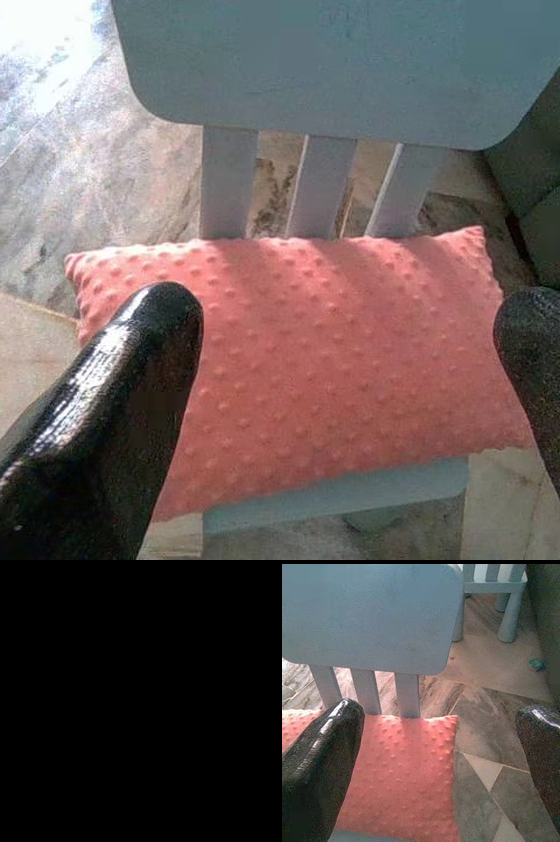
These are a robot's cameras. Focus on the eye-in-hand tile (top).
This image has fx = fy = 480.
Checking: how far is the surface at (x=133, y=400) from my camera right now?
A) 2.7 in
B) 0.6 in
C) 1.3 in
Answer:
A) 2.7 in
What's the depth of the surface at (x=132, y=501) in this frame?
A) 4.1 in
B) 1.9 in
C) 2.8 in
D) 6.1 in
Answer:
C) 2.8 in
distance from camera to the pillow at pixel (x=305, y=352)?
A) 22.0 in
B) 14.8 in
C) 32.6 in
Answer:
B) 14.8 in
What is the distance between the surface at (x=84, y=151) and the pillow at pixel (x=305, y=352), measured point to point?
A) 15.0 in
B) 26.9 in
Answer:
B) 26.9 in
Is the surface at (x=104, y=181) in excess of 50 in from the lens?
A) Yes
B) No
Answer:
B) No
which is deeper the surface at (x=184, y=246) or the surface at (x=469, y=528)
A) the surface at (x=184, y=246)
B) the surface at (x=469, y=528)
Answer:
B) the surface at (x=469, y=528)
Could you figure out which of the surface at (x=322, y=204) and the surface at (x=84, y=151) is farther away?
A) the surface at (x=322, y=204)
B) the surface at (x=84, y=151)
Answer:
B) the surface at (x=84, y=151)
